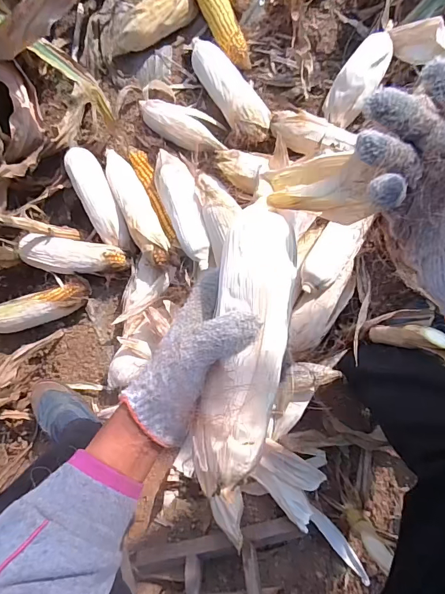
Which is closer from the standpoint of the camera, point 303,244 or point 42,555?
point 42,555

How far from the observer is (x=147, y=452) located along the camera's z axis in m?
0.300

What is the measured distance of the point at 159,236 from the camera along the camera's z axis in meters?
0.699

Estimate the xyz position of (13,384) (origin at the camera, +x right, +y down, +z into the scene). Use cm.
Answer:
(-40.5, 16.9, 75.0)

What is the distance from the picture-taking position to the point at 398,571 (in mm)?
394

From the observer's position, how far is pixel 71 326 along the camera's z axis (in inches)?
29.85

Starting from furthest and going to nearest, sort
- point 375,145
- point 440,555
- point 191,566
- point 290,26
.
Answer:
point 290,26, point 191,566, point 440,555, point 375,145

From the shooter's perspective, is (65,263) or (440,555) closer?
(440,555)

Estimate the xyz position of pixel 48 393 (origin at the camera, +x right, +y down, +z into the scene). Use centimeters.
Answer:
(-31.4, 17.3, 70.1)

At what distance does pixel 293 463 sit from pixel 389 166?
0.557 metres

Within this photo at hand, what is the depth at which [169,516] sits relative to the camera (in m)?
0.736

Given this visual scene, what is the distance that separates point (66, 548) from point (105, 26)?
0.911 metres

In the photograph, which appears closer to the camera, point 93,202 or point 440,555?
point 440,555

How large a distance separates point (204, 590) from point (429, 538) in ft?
1.599

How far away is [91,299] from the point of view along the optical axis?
2.478ft

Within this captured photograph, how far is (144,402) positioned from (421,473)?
0.967 ft

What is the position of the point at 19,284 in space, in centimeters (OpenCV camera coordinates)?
(-42.5, -2.6, 81.5)

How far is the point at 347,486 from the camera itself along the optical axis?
2.281 feet

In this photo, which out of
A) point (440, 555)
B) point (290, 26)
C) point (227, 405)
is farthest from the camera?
point (290, 26)

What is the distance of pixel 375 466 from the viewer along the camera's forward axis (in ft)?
2.303

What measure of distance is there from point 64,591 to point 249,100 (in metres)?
0.736

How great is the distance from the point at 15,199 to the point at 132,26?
0.403 m

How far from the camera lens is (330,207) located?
0.318m
